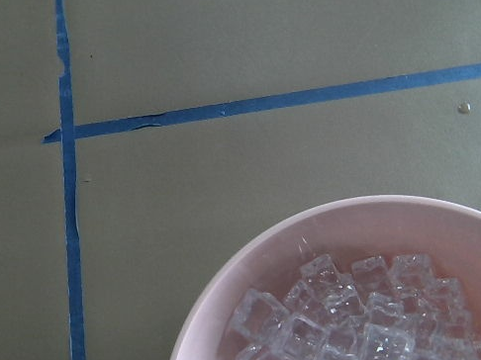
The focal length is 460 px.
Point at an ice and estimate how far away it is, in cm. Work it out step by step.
Position in the image: (259, 315)
Endpoints: (244, 337), (272, 296)
Size in pixels = √((272 - 244)² + (337 - 296)²) = 50 px
Actual size ≈ 2.8 cm
Distance from the camera = focal length × actual size / size in pixels = 460 × 2.8 / 50 = 25.8 cm
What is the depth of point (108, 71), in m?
0.341
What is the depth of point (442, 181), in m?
0.304
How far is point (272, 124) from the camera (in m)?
0.322
